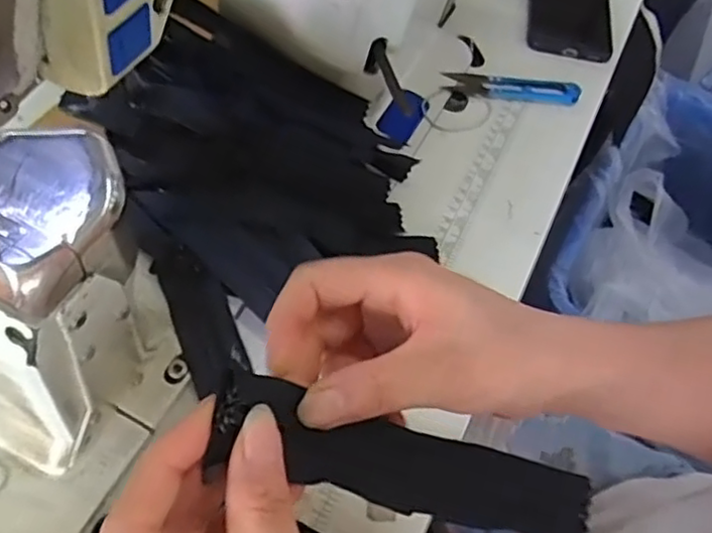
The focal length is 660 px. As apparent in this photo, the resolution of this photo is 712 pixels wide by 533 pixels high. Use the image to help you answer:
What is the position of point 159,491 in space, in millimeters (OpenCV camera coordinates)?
(-60, 69, 213)

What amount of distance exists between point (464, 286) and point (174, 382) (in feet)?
0.631

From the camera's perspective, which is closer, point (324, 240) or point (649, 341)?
point (649, 341)

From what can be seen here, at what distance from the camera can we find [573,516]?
28.5 centimetres

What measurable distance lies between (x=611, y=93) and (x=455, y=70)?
14.6 centimetres

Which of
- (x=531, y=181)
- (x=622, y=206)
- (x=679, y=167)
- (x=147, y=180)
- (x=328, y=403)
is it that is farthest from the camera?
(x=679, y=167)

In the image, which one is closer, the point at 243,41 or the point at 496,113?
the point at 243,41

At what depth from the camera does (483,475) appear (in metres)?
0.276

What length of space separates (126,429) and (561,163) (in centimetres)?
36.5

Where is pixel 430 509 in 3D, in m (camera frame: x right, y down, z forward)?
(0.030, 0.097, 0.270)

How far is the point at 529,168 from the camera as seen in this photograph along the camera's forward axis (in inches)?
20.00

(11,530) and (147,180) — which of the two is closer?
(11,530)

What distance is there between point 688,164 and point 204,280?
0.770 metres

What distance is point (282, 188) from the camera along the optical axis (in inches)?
16.86

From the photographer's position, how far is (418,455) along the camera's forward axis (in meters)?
0.269

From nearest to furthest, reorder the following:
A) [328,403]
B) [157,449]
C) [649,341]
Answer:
1. [157,449]
2. [328,403]
3. [649,341]

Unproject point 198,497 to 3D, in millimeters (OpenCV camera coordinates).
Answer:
(-53, 77, 232)

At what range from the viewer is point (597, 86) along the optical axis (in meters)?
0.571

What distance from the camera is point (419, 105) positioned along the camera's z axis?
21.08 inches

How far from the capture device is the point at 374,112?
1.682 ft

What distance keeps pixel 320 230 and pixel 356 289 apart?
16.4cm

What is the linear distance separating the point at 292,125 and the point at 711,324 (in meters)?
0.280

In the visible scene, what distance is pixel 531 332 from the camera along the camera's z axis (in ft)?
0.898
